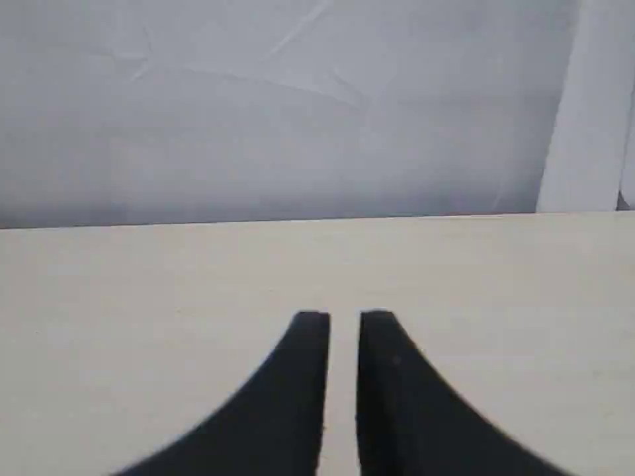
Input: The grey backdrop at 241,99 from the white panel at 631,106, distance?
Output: ~420 millimeters
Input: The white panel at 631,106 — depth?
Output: ~627 millimeters
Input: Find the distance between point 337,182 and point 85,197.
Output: ~297 millimeters
